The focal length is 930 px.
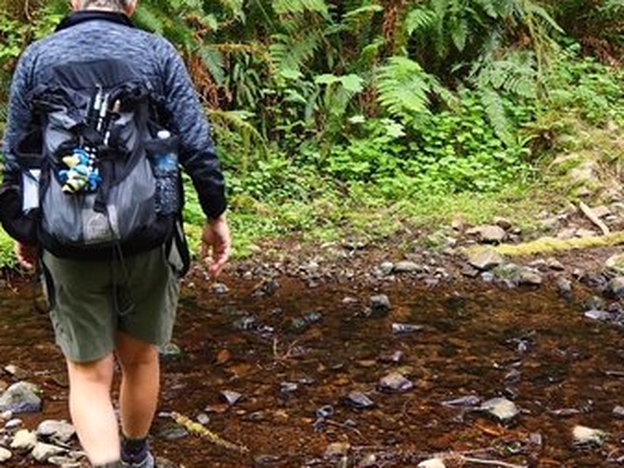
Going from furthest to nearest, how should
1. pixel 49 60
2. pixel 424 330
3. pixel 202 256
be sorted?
pixel 202 256 > pixel 424 330 > pixel 49 60

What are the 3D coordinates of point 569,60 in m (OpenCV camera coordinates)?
(2.53, -1.71, 9.29)

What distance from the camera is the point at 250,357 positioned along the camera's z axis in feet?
18.1

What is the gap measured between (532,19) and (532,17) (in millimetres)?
22

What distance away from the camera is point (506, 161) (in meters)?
8.41

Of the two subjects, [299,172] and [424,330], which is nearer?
[424,330]

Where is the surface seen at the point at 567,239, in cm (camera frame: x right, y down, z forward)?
(200, 5, 733)

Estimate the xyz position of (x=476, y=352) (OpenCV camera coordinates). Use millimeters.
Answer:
(997, 721, 5626)

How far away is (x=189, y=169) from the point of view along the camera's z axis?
12.5 feet

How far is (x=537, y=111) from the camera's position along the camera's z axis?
28.7ft

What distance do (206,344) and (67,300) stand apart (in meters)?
2.07

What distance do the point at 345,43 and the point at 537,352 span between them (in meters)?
4.23

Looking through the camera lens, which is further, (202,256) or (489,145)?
(489,145)

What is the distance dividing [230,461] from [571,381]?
80.8 inches

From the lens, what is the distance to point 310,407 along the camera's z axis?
4929mm

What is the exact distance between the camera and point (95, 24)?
12.1 feet

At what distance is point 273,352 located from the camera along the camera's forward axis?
5.59 m

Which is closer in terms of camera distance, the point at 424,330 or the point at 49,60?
the point at 49,60

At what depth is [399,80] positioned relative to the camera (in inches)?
329

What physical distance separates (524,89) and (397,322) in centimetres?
357

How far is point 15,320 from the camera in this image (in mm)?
5965

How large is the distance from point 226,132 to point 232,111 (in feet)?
0.71

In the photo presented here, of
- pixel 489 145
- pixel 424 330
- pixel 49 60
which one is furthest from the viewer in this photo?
pixel 489 145
